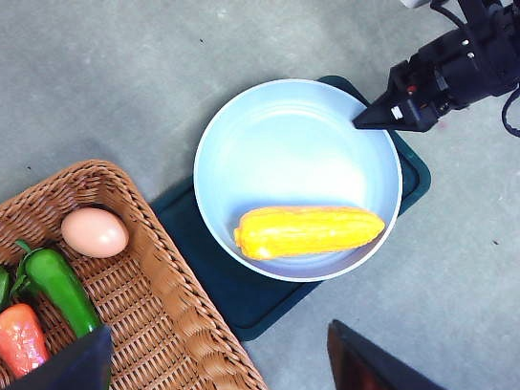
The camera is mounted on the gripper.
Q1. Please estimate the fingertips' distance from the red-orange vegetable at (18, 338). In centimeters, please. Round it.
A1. 29 centimeters.

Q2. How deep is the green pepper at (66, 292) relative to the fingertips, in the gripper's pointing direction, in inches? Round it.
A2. 9 inches.

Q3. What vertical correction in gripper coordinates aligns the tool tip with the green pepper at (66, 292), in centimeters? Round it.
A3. Down: 11 centimeters.

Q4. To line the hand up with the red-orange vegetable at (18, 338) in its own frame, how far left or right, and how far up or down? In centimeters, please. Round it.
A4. Left: 17 centimeters, down: 14 centimeters.

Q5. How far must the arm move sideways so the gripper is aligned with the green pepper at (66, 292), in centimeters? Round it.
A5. Left: 13 centimeters.

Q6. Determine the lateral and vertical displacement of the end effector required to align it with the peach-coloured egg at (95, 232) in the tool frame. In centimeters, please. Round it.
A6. Left: 11 centimeters, down: 6 centimeters.

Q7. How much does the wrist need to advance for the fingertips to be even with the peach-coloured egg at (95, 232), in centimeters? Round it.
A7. 25 centimeters.

